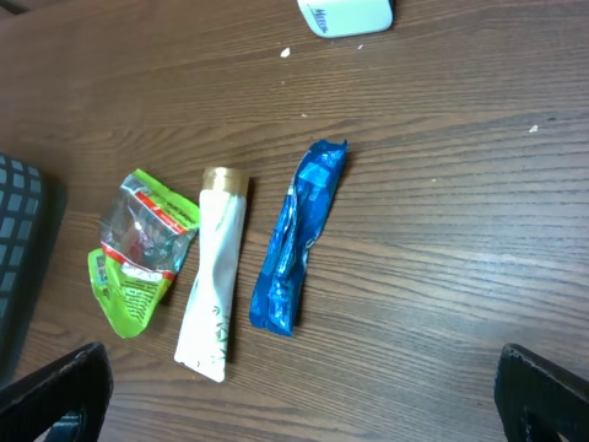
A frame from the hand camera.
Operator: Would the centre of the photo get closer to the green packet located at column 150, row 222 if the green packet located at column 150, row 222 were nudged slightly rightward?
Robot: Yes.
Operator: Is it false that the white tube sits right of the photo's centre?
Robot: Yes.
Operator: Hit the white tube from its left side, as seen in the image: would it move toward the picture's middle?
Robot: Yes.
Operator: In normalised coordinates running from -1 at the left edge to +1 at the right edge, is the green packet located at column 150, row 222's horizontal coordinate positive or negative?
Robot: Negative.
